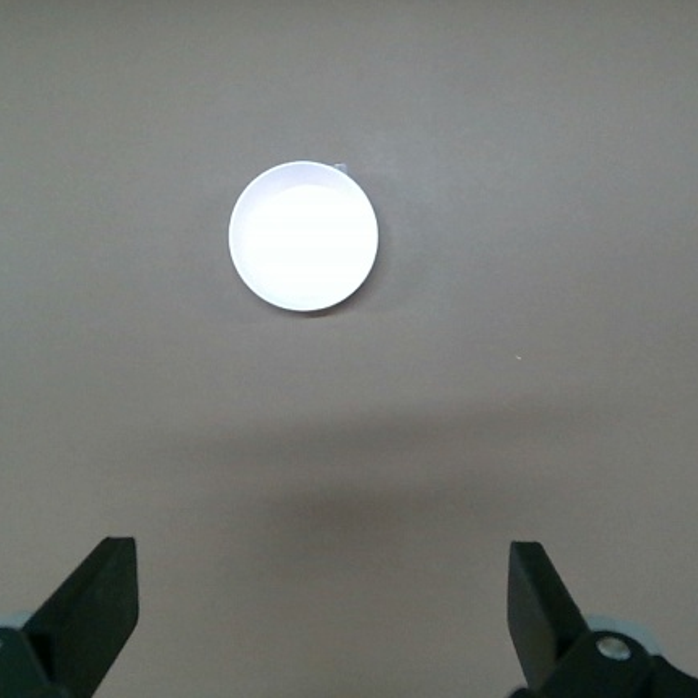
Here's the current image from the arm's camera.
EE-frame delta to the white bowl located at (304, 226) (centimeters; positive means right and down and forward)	-4.3, -10.5, 38.9
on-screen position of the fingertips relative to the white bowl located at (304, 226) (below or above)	below
